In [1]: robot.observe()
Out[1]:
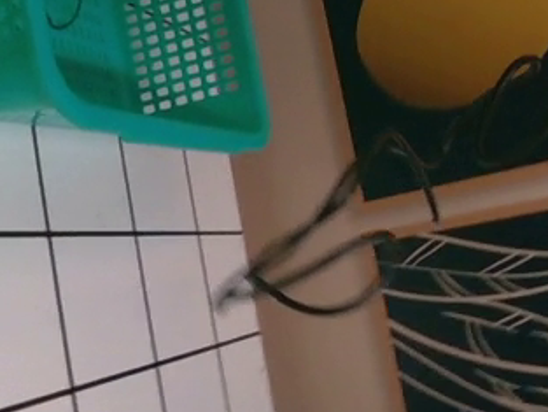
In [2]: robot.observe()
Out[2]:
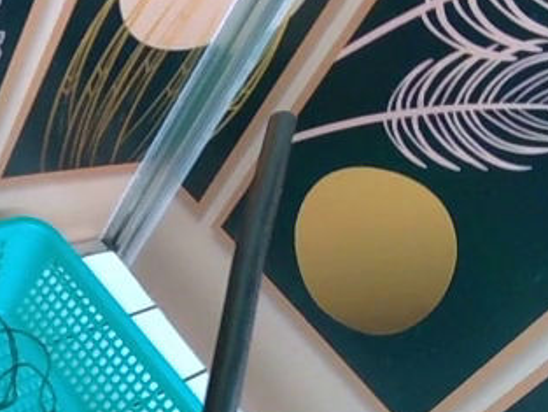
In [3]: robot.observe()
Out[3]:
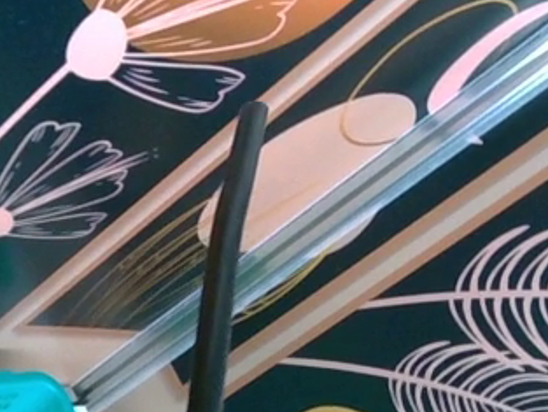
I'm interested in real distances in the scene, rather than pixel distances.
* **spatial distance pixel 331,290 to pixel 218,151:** 28.7 centimetres
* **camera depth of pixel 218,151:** 58.6 centimetres
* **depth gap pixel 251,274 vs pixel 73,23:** 44.4 centimetres
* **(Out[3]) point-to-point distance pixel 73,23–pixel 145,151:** 15.9 centimetres
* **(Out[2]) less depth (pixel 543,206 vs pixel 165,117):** Pixel 543,206
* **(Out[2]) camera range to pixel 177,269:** 89.0 centimetres
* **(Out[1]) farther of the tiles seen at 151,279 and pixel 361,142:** Pixel 361,142
